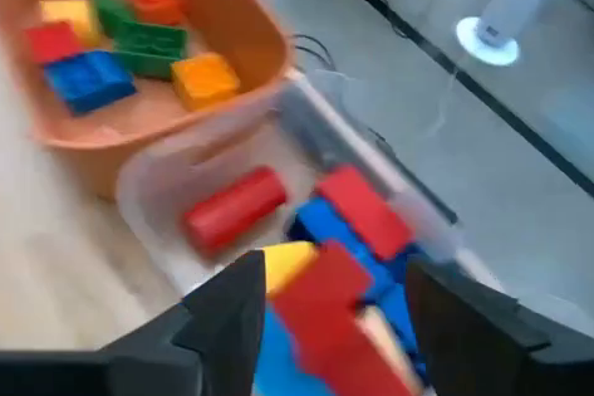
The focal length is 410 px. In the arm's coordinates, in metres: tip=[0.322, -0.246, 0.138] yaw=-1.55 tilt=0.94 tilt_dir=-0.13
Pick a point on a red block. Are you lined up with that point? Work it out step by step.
Red block: pixel (325, 301)
Where the gripper would land if lowered straight down: (285, 342)
Error right in the image ≈ 0.018 m
Error up in the image ≈ 0.019 m
Image right, in the arm's axes = (cos(yaw), sin(yaw)) = (cos(-1.55), sin(-1.55)) = (0.021, -1.000)
Image up, in the arm's axes = (-sin(yaw), cos(yaw)) = (1.000, 0.021)
Move = error right × image right + error up × image up = 0.018 × (0.021, -1.000) + 0.019 × (1.000, 0.021) = (0.019, -0.018) m
New position = tip + move = (0.322, -0.246) + (0.019, -0.018) = (0.341, -0.264) m
Length of the move = √(0.019² + (-0.018)²) = 0.026 m
Lined up (within 0.02 m)? 0.026 ≥ 0.02, so no
